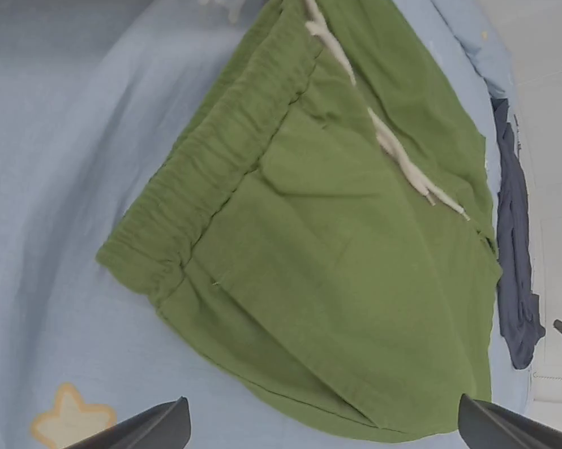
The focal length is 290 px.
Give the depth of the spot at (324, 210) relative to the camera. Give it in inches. Roughly 5.6in.
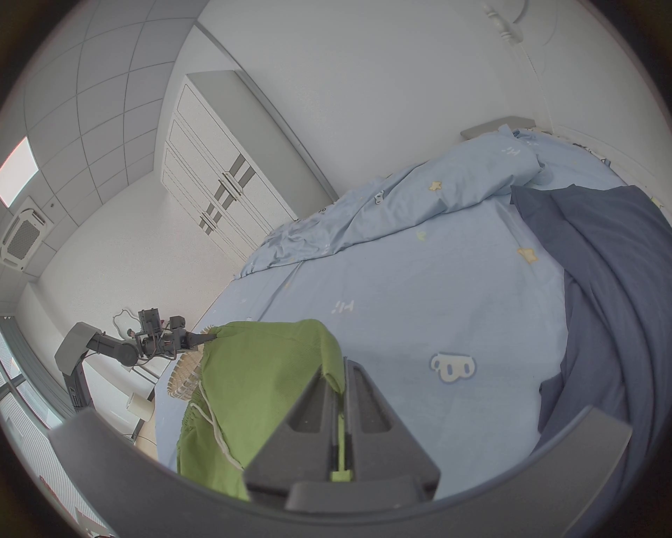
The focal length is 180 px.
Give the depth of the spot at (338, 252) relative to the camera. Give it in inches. Roughly 22.0in.
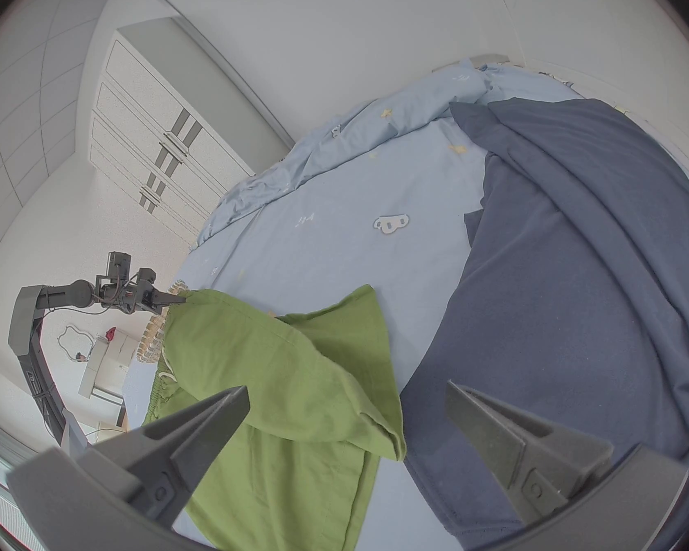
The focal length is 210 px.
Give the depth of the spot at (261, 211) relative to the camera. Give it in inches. Roughly 27.7in.
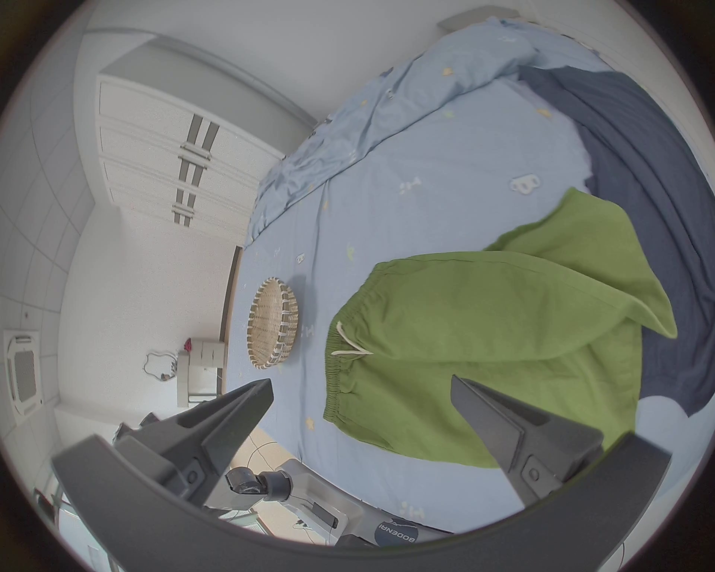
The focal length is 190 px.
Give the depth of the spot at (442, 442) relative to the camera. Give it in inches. Roughly 8.5in.
